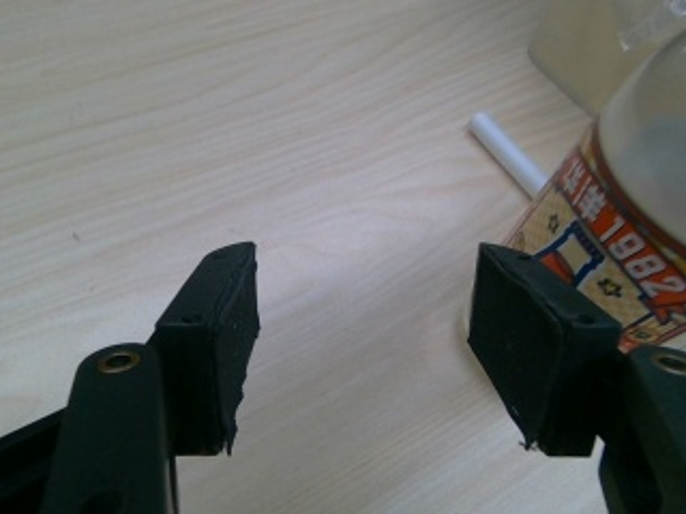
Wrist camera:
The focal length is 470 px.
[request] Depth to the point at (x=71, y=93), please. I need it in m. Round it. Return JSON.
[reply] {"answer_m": 0.25}
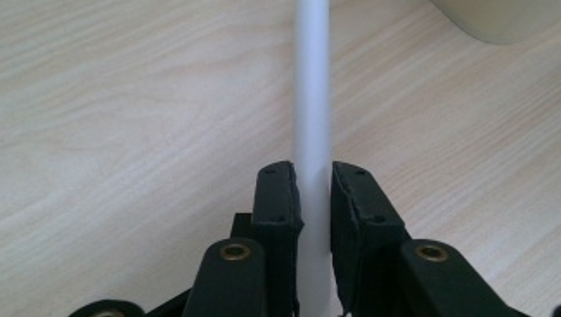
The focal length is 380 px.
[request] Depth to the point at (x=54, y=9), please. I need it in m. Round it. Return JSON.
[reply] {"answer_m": 0.18}
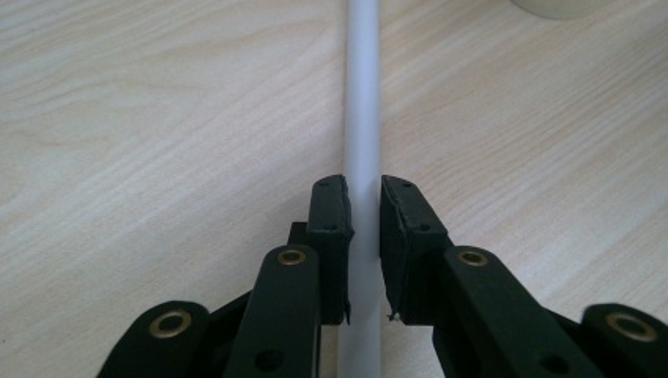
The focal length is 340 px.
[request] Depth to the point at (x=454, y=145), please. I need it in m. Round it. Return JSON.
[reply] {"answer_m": 0.13}
